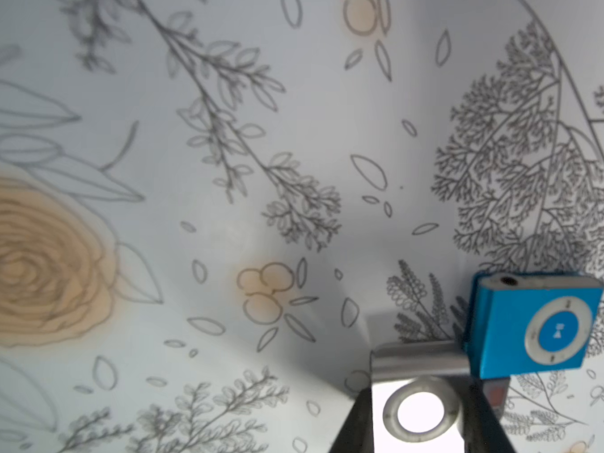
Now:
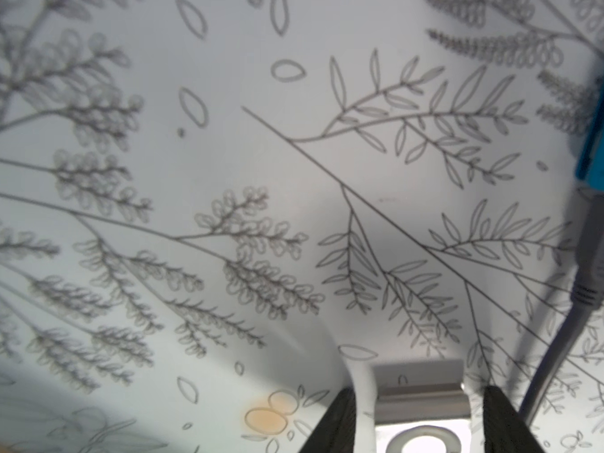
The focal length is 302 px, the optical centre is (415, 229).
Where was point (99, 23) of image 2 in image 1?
[257, 416]
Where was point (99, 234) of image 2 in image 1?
out of view
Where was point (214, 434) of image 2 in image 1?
out of view
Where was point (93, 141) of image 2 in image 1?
out of view
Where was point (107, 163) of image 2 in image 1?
out of view
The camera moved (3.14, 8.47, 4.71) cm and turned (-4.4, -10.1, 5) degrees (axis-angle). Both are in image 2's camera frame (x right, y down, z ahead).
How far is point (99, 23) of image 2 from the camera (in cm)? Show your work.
Same point in image 1: (257, 416)
Lens distortion: small, but non-square pixels can throw off triangulation
Estimated depth: about 5.5 cm
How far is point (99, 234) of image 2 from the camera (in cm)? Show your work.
Same point in image 1: out of view, so can't triangulate
Estimated depth: about 7.0 cm
